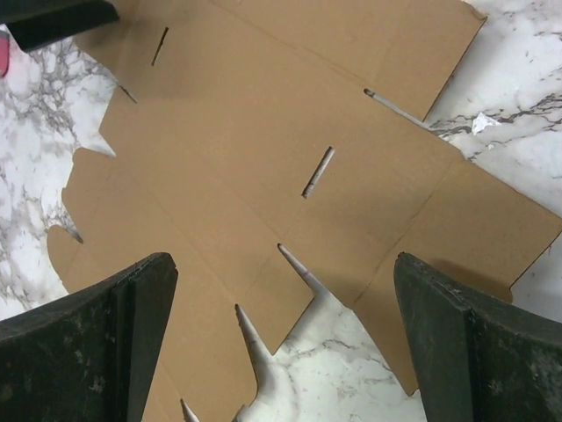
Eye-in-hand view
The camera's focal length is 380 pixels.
Operator: Checking: how far is the spot at pixel (x=202, y=143) from my camera right now? Report lengths in millimeters. Answer in JSON.
Robot: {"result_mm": 255}
Operator: Checking: how far is the spot at pixel (x=274, y=190) from my camera right now? Report lengths in millimeters. Answer in JSON.
Robot: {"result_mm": 218}
Operator: Checking: how far is the spot at pixel (x=192, y=396) from my camera right now? Report lengths in millimeters. Answer in JSON.
Robot: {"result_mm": 257}
Operator: Checking: how far is the spot at pixel (x=102, y=192) from my camera right now? Report lengths in millimeters. Answer in JSON.
Robot: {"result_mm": 335}
Operator: Checking: how far is the spot at pixel (x=410, y=370) from my camera right now? Report lengths in millimeters. Answer in JSON.
Robot: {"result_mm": 165}
Operator: Checking: how far is the spot at pixel (x=450, y=216) from my camera right now? Report lengths in millimeters. Answer in JSON.
Robot: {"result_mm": 156}
Operator: What's the depth of the spot at pixel (x=241, y=85) in this frame? Report lengths in millimeters. Answer in JSON.
Robot: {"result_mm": 235}
Operator: Can you measure the spot at pixel (x=241, y=85) to the spot at pixel (x=202, y=143)? Report lengths in millimeters. Answer in JSON.
Robot: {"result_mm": 47}
